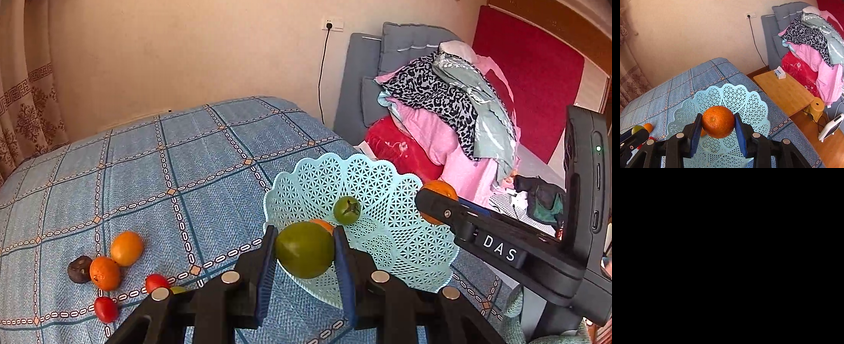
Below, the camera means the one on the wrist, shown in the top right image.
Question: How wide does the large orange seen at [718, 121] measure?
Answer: Around 1.4 inches

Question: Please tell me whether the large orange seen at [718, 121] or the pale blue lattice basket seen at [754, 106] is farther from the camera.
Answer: The pale blue lattice basket

